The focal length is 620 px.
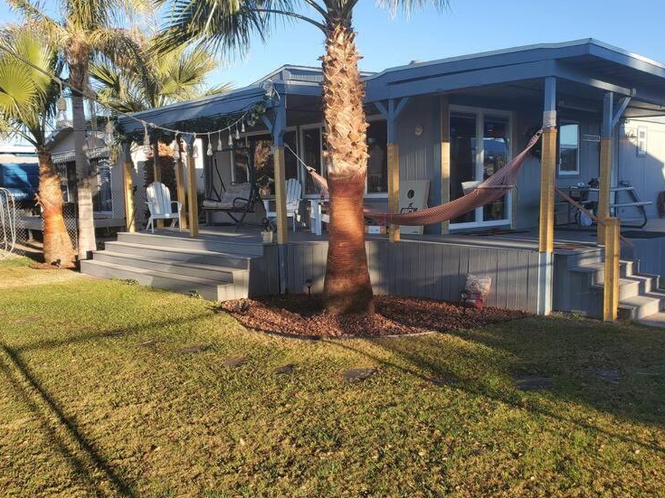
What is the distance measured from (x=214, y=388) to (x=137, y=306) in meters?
3.57

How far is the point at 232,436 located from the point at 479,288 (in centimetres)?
419

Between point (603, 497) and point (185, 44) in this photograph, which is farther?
point (185, 44)

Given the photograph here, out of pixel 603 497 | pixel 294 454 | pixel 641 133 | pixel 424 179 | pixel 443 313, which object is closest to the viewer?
pixel 603 497

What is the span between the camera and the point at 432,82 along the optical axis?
7720mm

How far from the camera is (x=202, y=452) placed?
354cm

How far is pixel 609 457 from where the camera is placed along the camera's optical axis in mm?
3259

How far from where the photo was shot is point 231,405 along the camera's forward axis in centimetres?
426

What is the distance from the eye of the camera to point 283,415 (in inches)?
160

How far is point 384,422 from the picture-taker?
3859 millimetres

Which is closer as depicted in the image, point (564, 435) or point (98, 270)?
point (564, 435)

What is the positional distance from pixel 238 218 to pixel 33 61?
477cm

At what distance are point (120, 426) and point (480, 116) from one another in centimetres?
769

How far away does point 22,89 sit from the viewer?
33.0 ft

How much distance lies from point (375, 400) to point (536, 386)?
1.21 m

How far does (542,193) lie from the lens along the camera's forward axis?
6573 mm

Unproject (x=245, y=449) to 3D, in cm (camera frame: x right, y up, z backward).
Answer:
(-50, -116, -355)

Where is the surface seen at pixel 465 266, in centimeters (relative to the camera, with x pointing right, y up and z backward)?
(162, -21, -750)

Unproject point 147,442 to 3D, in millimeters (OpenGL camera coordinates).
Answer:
(-1102, -1158, -3710)

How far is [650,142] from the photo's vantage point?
45.1ft

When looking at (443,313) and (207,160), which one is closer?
(443,313)

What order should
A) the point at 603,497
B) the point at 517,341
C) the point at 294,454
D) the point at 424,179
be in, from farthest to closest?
the point at 424,179, the point at 517,341, the point at 294,454, the point at 603,497

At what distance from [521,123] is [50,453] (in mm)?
9093
